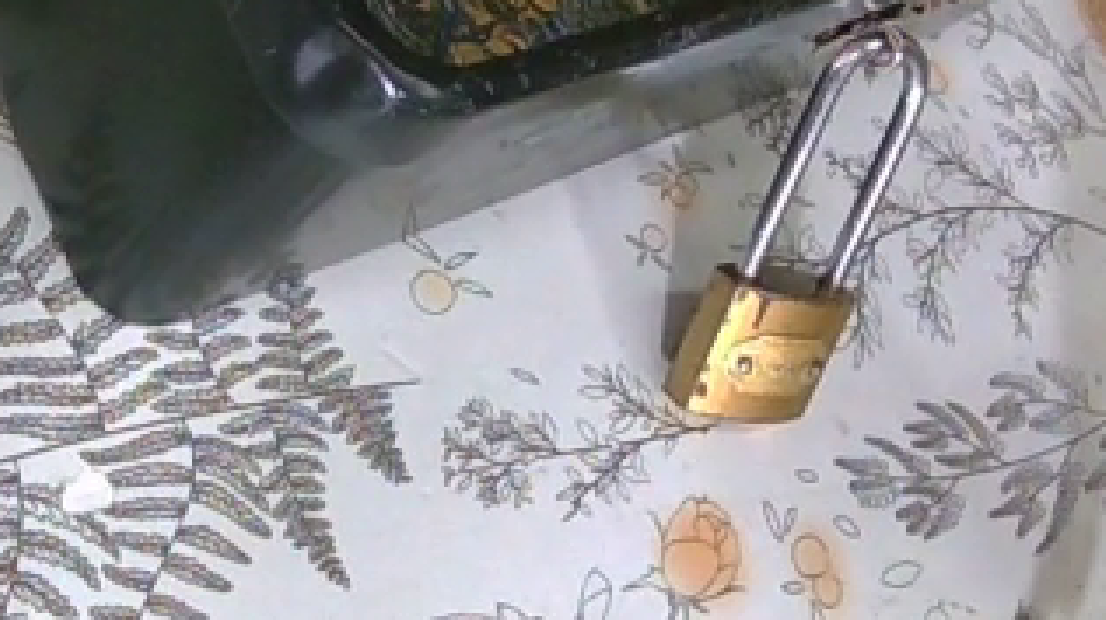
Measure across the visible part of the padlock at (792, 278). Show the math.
Actual size ~ 7.3 cm
Edges: (722, 419), (913, 37)
Size in pixels = sqrt((913 - 722)**2 + (419 - 37)**2) = 427 px
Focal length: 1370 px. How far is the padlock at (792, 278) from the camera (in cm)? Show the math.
Depth = focal length * actual size / size in pixels = 1370 * 7.3 / 427 = 23.4 cm
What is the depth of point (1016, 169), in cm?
33.0
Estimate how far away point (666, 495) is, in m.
0.24
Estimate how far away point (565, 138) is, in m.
0.20
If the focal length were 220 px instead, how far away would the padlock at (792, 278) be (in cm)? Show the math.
Depth = focal length * actual size / size in pixels = 220 * 7.3 / 427 = 3.8 cm
